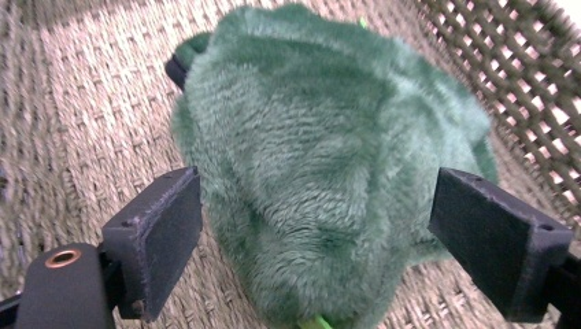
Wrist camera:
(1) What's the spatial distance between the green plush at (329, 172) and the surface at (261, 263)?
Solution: 4.2 cm
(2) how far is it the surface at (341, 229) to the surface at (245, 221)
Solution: 3.8 cm
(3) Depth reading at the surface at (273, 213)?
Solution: 10.5 cm
